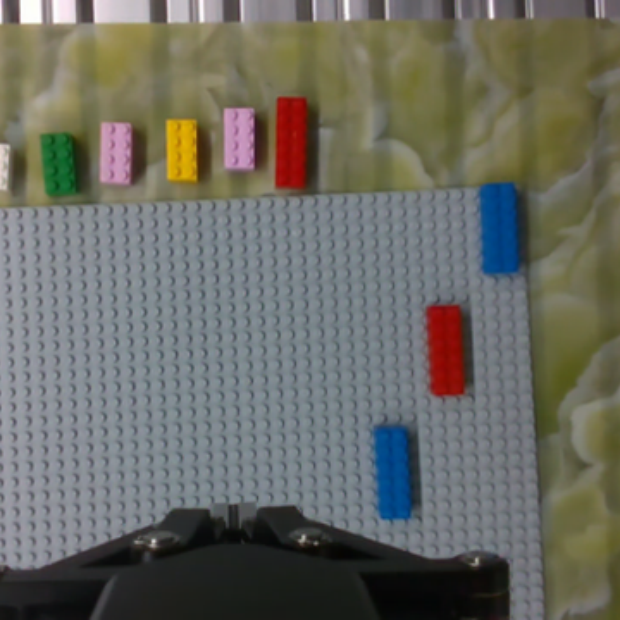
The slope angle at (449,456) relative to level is 1 degree.
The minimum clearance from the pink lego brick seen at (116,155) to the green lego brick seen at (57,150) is 1.3 cm.
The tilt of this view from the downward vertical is 6 degrees.
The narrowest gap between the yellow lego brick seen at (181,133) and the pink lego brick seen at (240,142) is 1.5 cm.
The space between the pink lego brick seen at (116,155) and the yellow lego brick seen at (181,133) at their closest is 1.8 cm.
